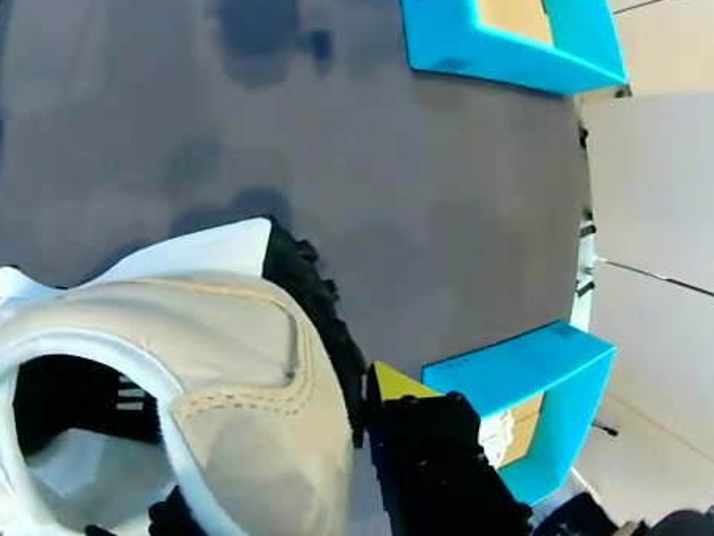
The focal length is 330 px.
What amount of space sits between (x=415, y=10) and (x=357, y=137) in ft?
0.597

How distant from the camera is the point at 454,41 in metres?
0.269

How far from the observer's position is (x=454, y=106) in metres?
0.386

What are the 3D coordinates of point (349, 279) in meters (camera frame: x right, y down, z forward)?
(-0.009, 0.014, 0.403)

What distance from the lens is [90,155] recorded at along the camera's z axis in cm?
27.9

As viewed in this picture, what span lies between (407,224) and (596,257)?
64.81 inches

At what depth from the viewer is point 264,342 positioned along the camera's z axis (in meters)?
0.081

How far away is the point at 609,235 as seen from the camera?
1.344 m

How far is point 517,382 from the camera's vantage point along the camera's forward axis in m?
0.393

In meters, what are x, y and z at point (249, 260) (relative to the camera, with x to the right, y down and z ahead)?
(-0.035, -0.002, 0.105)

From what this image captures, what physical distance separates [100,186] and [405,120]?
0.379 meters

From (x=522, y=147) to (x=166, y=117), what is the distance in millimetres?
481

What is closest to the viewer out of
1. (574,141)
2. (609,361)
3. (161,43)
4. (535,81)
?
(161,43)

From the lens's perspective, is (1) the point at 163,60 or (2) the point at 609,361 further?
(2) the point at 609,361

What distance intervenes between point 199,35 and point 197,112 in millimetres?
99

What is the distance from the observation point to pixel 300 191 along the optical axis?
1.184 feet

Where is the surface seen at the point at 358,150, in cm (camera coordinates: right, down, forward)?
(0.3, -13.5, 36.7)

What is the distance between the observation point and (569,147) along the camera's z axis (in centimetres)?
45.9

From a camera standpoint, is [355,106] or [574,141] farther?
[574,141]

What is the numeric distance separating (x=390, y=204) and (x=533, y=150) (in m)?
0.257

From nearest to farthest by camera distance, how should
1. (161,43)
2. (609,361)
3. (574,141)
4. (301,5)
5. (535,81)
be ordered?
(161,43)
(301,5)
(535,81)
(609,361)
(574,141)

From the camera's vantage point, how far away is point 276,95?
1.070ft
